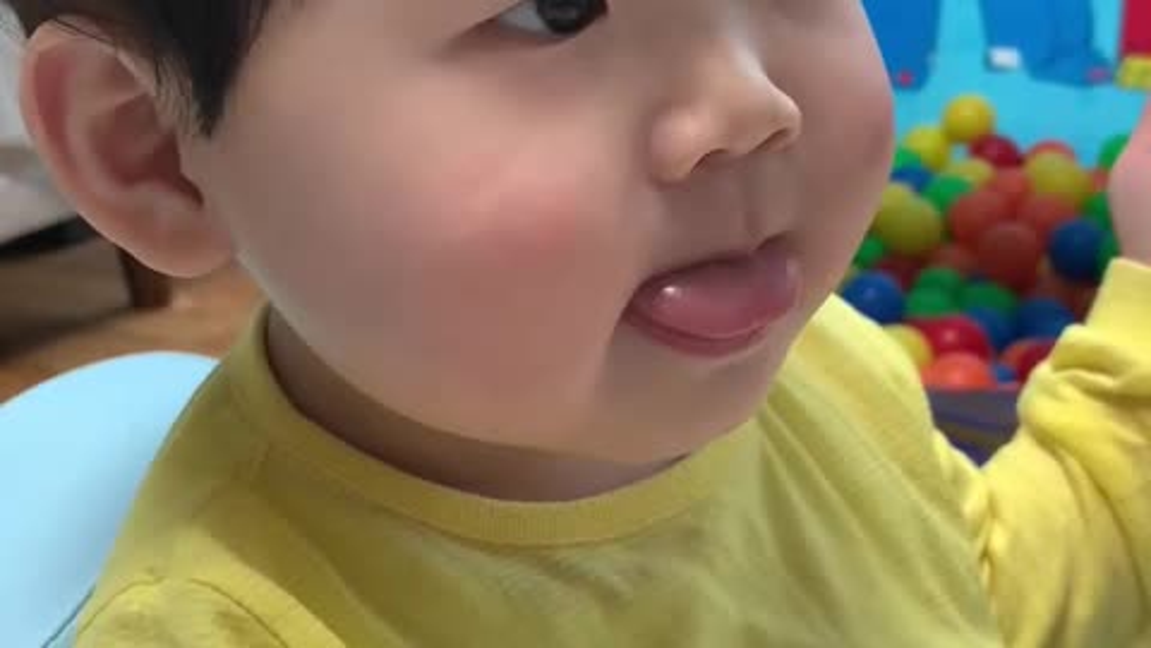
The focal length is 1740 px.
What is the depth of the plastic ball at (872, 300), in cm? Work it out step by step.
Opposite edges: (841, 294), (904, 294)
True size ≈ 4.8 cm
Apparent size = 904 - 841 = 63 px
Depth = focal length × true size / apparent size = 1740 × 4.8 / 63 = 132.6 cm
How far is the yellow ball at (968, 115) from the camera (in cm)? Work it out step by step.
Opposite edges: (941, 118), (995, 118)
True size ≈ 4.3 cm
Apparent size = 995 - 941 = 54 px
Depth = focal length × true size / apparent size = 1740 × 4.3 / 54 = 138.6 cm
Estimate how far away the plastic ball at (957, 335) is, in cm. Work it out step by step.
Opposite edges: (913, 325), (986, 332)
True size ≈ 5.4 cm
Apparent size = √((986 - 913)² + (332 - 325)²) = 73 px
Depth = focal length × true size / apparent size = 1740 × 5.4 / 73 = 128.7 cm
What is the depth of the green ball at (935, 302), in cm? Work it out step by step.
Opposite edges: (904, 305), (957, 302)
True size ≈ 4.0 cm
Apparent size = √((957 - 904)² + (305 - 302)²) = 53 px
Depth = focal length × true size / apparent size = 1740 × 4.0 / 53 = 131.3 cm
